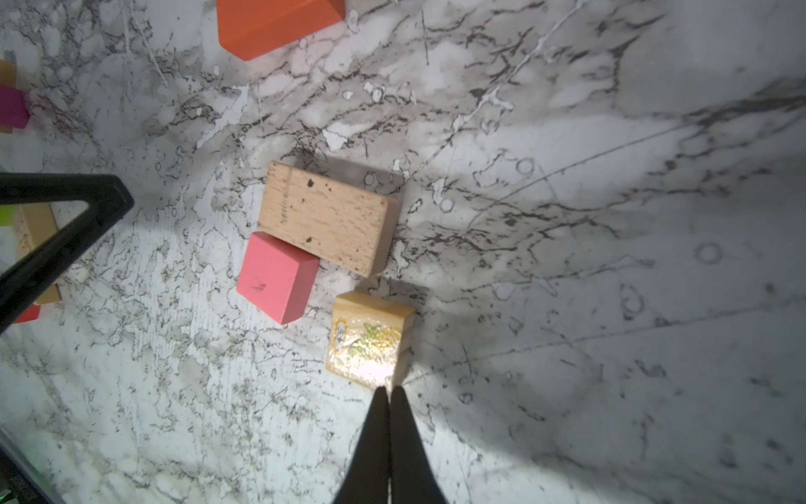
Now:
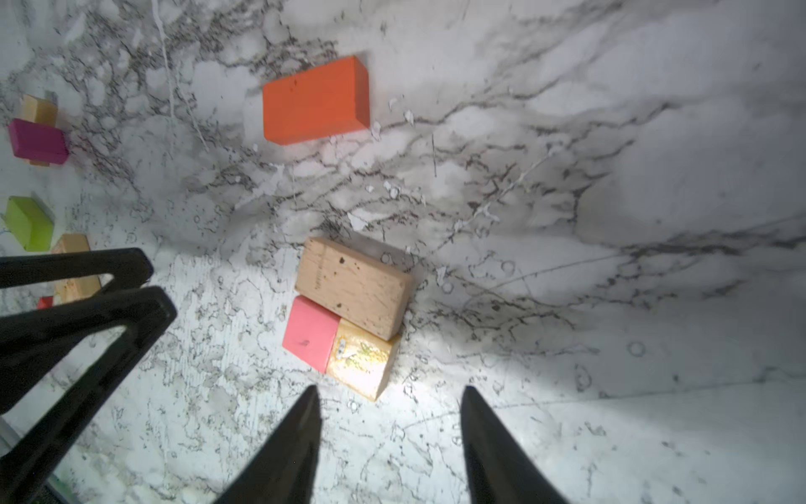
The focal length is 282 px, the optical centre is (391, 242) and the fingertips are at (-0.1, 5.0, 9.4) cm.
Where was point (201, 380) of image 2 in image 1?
[170, 350]
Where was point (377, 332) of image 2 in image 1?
[355, 268]
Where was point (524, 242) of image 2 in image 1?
[546, 130]
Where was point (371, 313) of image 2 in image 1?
[347, 244]
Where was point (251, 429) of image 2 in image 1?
[225, 402]
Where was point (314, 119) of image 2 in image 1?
[275, 8]
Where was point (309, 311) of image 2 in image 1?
[268, 249]
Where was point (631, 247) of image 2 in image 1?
[699, 113]
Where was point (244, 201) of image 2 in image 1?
[207, 136]
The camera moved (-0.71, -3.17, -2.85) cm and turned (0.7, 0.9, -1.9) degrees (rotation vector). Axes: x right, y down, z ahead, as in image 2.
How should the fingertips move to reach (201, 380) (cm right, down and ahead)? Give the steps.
Match in image 1: (170, 350)
Lens distortion: small
Corrected for the turn = (170, 350) rotated by (-0.7, -0.9, 1.9) degrees = (158, 348)
Shift in x = 158 - 201 = -43 px
Pixels from centre = 158 - 391 = -233 px
Depth = (focal length * move right - pixels from centre * move ahead) / shift = (282 * (-0.71) - (-233) * (-2.85)) / (-43) = (-200.22 - 664.05) / (-43) = -864.27 / (-43) = 20.1 cm
Right of the camera ~ -13.6 cm
Down from the camera ~ 9.2 cm
Offset = (right, down, depth) - fingertips = (-13.6, 9.2, 20.1) - (-0.1, 5.0, 9.4) = (-13.5, 4.2, 10.7) cm
Between the fingers? no
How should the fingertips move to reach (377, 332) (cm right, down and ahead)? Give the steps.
Match in image 1: (355, 268)
Lens distortion: small
Corrected for the turn = (355, 268) rotated by (-0.7, -0.9, 1.9) degrees = (350, 270)
Shift in y = 270 - 332 = -62 px
Pixels from centre = 270 - 242 = 28 px
Depth = (focal length * move down - pixels from centre * move ahead) / shift = (282 * (-3.17) - 28 * (-2.85)) / (-62) = (-893.94 - (-79.8)) / (-62) = -814.14 / (-62) = 13.1 cm
Right of the camera ~ -0.7 cm
Down from the camera ~ 3.9 cm
Offset = (right, down, depth) - fingertips = (-0.7, 3.9, 13.1) - (-0.1, 5.0, 9.4) = (-0.6, -1.1, 3.7) cm
Between the fingers? no
